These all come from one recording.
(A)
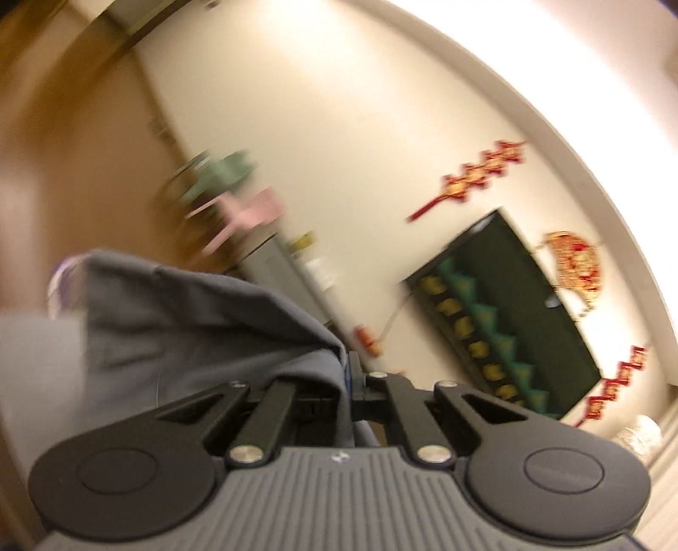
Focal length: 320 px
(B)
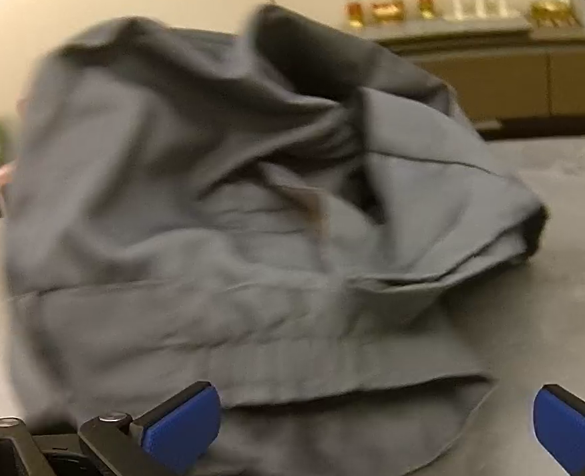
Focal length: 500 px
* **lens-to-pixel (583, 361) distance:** 0.22 m
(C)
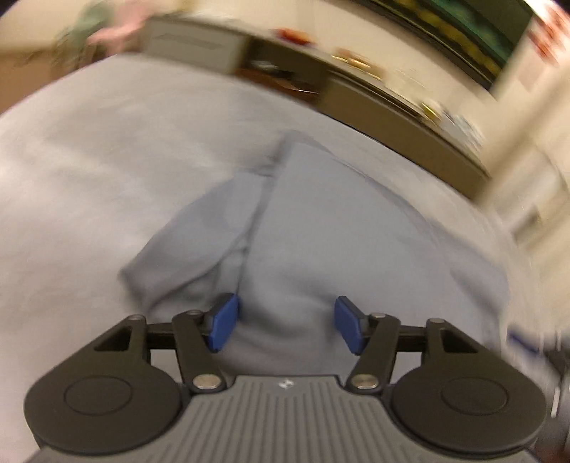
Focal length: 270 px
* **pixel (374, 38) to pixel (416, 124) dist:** 0.60 m
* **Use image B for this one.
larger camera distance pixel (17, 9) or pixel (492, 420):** pixel (17, 9)
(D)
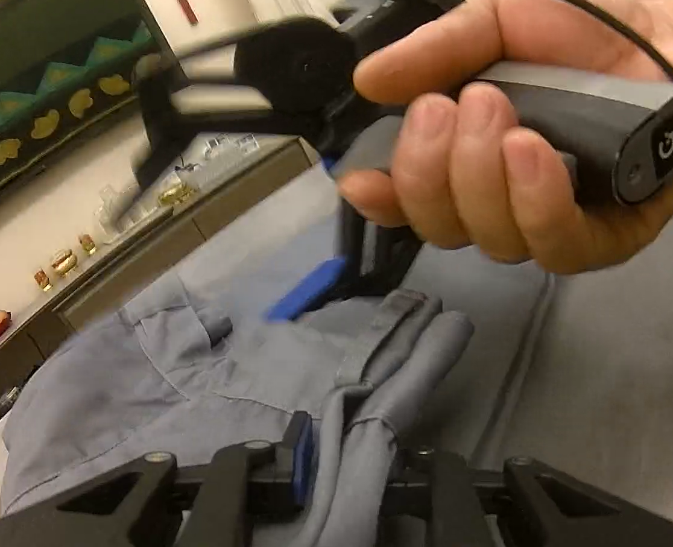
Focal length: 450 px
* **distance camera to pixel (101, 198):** 1.54 m
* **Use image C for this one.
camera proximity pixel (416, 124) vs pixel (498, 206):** pixel (416, 124)
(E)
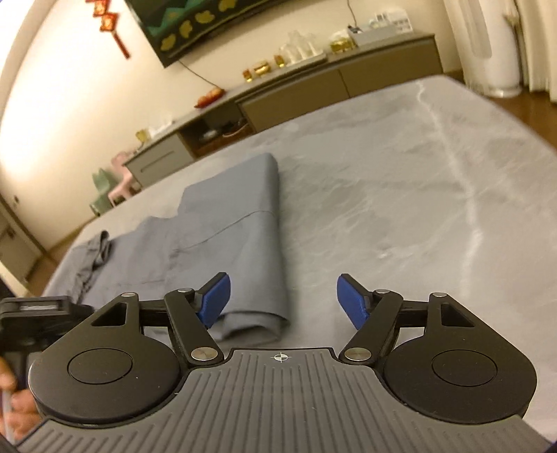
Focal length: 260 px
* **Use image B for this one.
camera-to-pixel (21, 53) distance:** 1.94 m
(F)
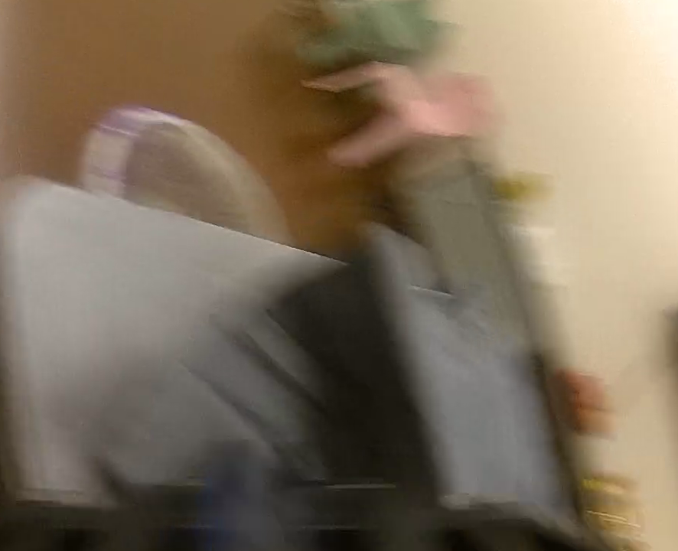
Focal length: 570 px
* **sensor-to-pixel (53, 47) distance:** 0.85 m
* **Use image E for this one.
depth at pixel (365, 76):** 1.18 m
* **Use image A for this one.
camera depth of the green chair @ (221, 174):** 1.97 m
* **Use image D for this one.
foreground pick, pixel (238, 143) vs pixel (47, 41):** pixel (47, 41)
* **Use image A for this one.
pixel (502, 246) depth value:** 1.83 m
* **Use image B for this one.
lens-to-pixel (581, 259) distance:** 0.29 m
